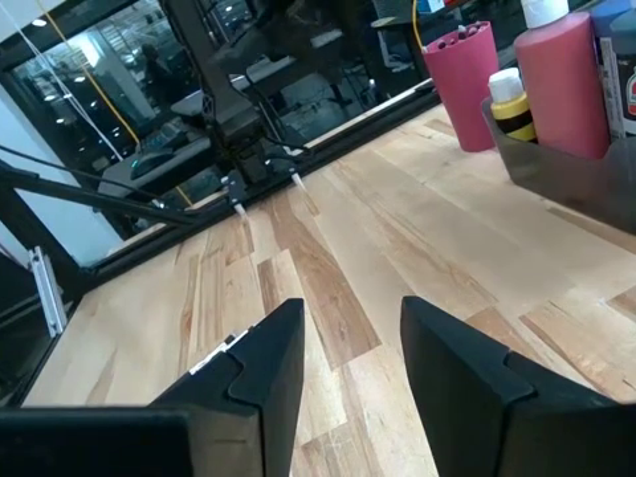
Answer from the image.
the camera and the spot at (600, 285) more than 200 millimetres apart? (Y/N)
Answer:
Y
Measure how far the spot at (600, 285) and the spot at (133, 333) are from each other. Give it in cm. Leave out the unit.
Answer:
49.8
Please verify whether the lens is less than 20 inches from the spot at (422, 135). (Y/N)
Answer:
N
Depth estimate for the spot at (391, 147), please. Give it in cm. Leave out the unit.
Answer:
67.1
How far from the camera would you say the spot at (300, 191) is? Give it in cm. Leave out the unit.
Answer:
69.1
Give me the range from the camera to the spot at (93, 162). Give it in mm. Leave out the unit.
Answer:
3664
